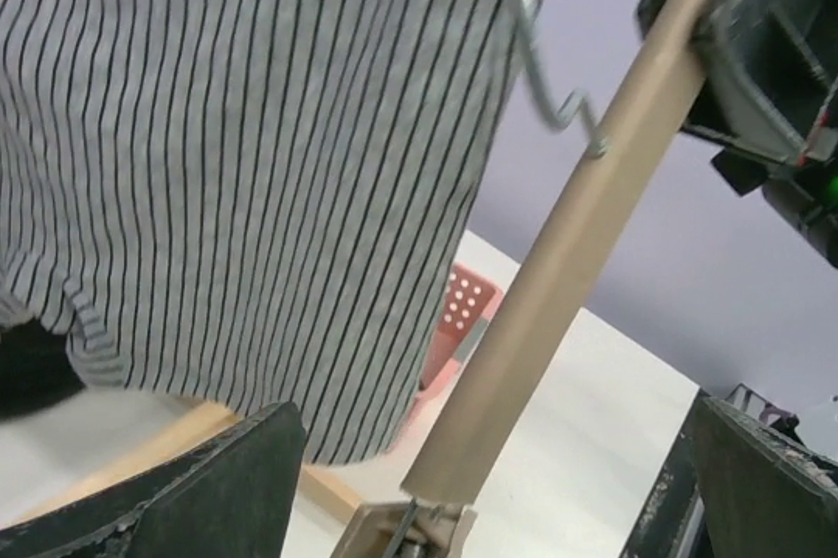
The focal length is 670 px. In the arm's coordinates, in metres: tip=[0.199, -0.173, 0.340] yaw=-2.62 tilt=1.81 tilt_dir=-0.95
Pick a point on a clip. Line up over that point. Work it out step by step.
Clip: pixel (398, 549)
Where the gripper would land: (472, 459)
Offset right in the picture ≈ -0.009 m
Offset up in the picture ≈ -0.008 m
Picture right, in the arm's axes = (cos(yaw), sin(yaw)) = (cos(-2.62), sin(-2.62)) = (-0.867, -0.498)
Picture up, in the arm's axes = (-sin(yaw), cos(yaw)) = (0.498, -0.867)
Move = offset right × picture right + offset up × picture up = -0.009 × (-0.867, -0.498) + (-0.008) × (0.498, -0.867) = (0.004, 0.011) m
New position = tip + move = (0.199, -0.173) + (0.004, 0.011) = (0.203, -0.162) m
Distance to move = √(0.004² + 0.011²) = 0.012 m
Lined up to begin with (within 0.02 m)? 0.012 < 0.02, so yes
